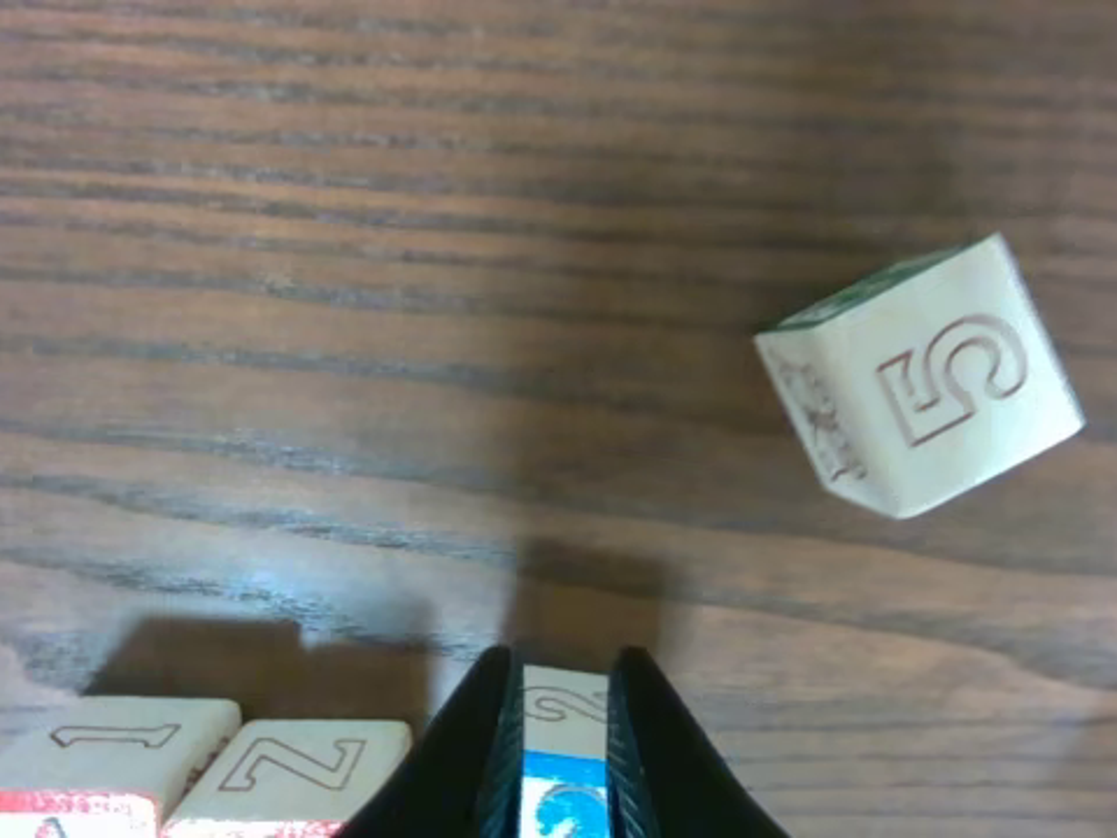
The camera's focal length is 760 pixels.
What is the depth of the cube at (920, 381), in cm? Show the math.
Physical size: about 3.8 cm
Edge pixels: (803, 440), (1039, 322)
Size in the image = sqrt((1039 - 803)^2 + (440 - 322)^2) = 264 px
Depth = focal length * physical size / size in the image = 760 * 3.8 / 264 = 10.9 cm
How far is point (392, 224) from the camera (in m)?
0.128
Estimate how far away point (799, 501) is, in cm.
13.4
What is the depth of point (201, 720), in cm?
12.5
